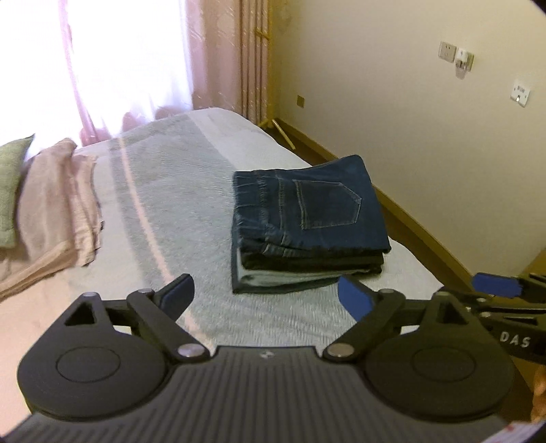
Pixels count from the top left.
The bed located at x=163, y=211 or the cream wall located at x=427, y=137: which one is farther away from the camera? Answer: cream wall
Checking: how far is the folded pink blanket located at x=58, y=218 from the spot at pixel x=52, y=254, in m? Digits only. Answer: 0.103
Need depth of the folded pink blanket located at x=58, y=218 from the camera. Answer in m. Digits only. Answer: 0.530
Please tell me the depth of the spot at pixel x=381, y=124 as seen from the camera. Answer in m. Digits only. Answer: 1.299
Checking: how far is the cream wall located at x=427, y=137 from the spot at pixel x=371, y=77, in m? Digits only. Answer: 0.456
